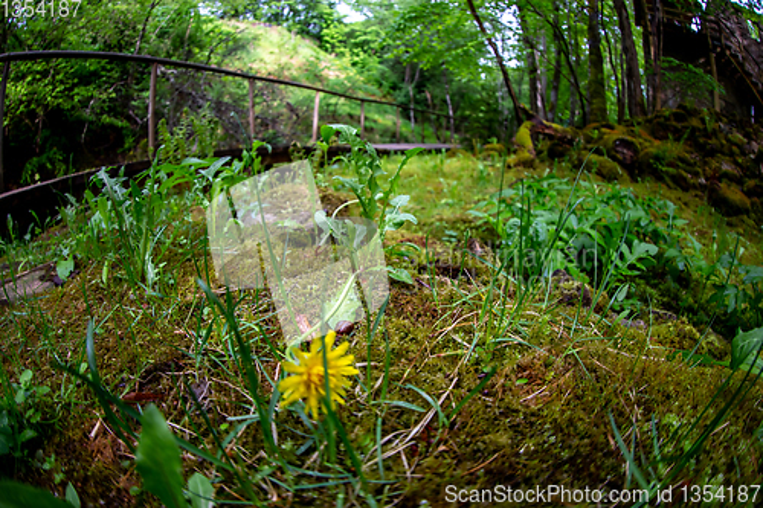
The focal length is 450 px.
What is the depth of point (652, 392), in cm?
26.1
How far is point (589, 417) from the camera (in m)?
0.245
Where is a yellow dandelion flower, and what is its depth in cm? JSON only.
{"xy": [315, 374], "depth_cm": 20.8}
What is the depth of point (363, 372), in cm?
26.5
